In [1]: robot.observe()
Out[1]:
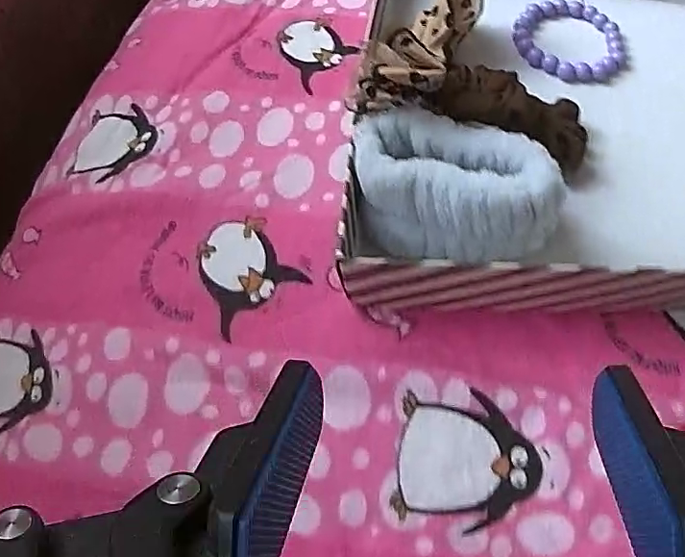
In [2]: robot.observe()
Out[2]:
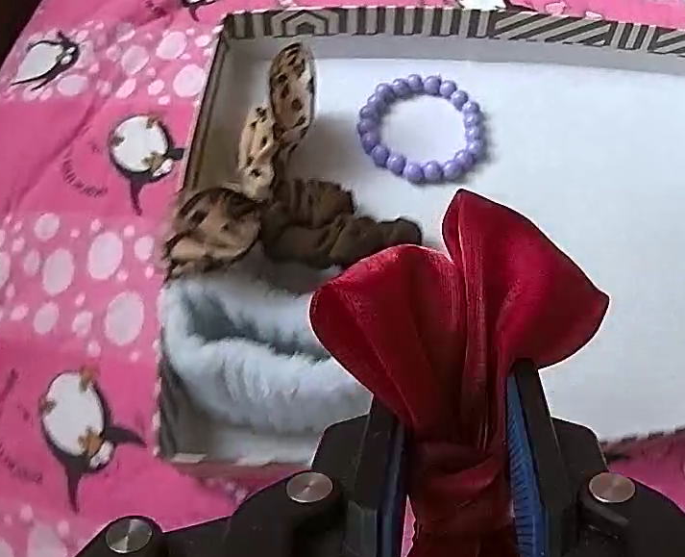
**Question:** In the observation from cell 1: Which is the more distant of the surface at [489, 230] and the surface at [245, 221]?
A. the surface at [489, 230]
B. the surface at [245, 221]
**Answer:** B

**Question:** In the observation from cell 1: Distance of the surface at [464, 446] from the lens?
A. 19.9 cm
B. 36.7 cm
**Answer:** A

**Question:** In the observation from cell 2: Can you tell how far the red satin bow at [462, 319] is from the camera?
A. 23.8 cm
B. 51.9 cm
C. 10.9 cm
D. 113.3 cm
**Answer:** C

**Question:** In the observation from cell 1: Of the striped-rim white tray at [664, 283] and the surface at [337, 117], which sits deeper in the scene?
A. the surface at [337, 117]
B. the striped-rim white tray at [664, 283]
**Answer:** A

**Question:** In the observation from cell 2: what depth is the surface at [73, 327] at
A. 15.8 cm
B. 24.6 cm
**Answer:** B

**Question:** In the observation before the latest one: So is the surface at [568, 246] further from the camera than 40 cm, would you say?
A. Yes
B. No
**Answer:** B

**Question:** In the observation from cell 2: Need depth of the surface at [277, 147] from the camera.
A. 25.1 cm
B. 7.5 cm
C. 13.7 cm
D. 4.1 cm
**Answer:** A

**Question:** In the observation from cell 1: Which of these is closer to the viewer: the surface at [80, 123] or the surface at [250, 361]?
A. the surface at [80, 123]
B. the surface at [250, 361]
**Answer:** B

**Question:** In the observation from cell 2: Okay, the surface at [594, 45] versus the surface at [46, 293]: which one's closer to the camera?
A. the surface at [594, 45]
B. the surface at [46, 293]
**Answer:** B

